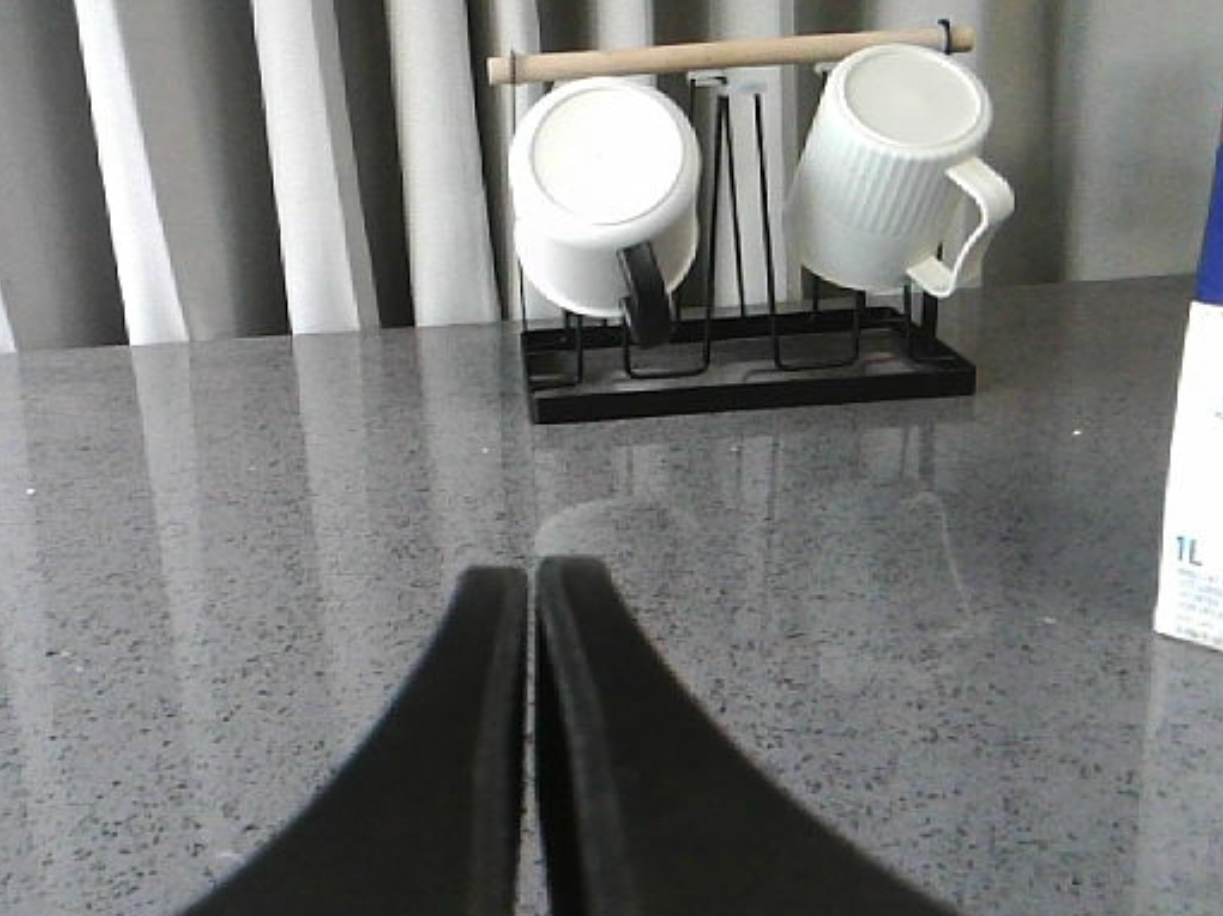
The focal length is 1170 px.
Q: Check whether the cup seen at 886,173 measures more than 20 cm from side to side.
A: no
